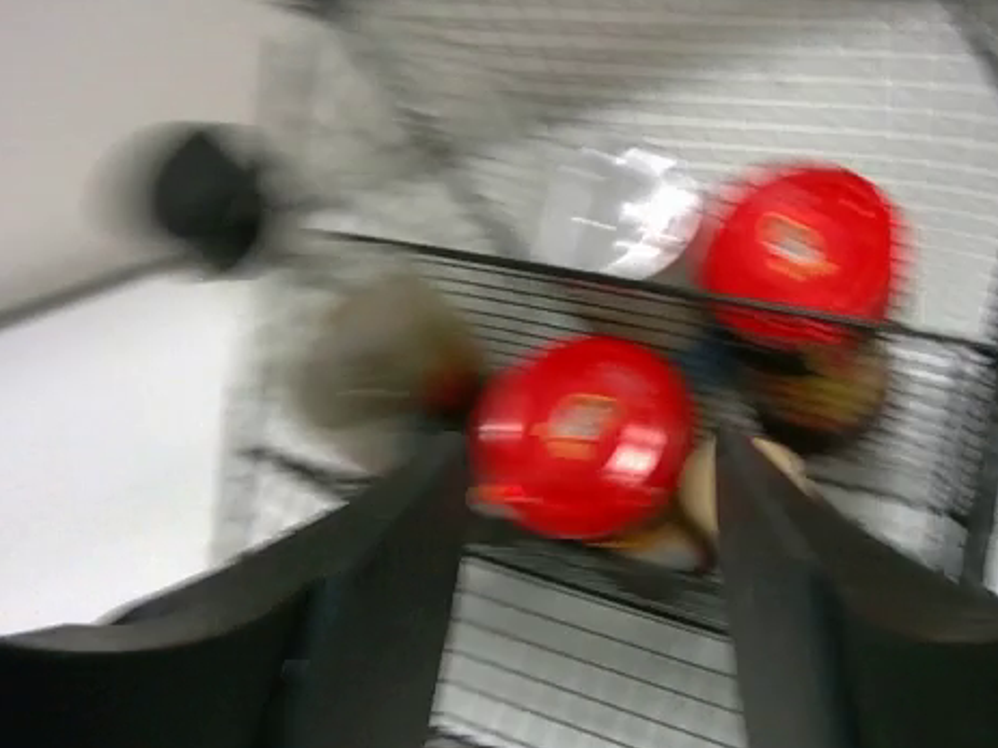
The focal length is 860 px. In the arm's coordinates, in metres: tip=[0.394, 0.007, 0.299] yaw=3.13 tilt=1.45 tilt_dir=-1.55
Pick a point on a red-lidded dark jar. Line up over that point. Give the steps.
Red-lidded dark jar: pixel (585, 427)
Going straight down, the gripper lands at: (780, 707)
Gap right in the picture: about -0.033 m
Gap up in the picture: about 0.055 m
Picture right, in the arm's axes = (cos(yaw), sin(yaw)) = (cos(3.13), sin(3.13)) = (-1.000, 0.012)
Picture up, in the arm's axes = (-sin(yaw), cos(yaw)) = (-0.012, -1.000)
Move = gap right * picture right + gap up * picture up = -0.033 * (-1.000, 0.012) + 0.055 * (-0.012, -1.000) = (0.032, -0.055) m
Goal = tip + move = (0.394, 0.007) + (0.032, -0.055) = (0.426, -0.048) m
Length of the move = sqrt(0.032^2 + (-0.055)^2) = 0.064 m
Lined up before the move (within 0.02 m)? 0.064 >= 0.02, so no
